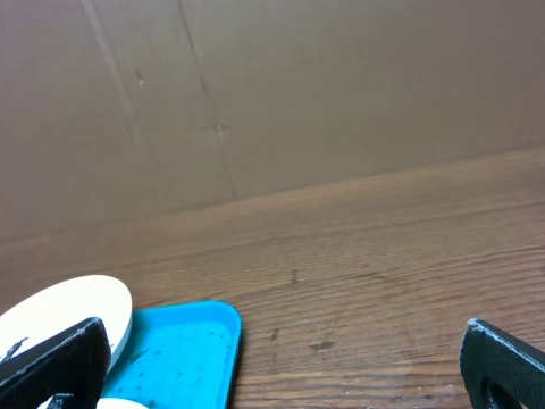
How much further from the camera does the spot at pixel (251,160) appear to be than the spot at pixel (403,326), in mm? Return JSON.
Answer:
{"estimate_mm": 295}
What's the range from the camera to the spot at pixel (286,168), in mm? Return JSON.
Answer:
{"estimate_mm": 610}
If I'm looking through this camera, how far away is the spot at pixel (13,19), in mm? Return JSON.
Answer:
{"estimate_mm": 558}
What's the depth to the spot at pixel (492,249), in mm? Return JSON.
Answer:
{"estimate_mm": 374}
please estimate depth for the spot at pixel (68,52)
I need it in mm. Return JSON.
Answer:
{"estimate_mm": 570}
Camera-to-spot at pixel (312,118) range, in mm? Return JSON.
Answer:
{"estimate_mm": 570}
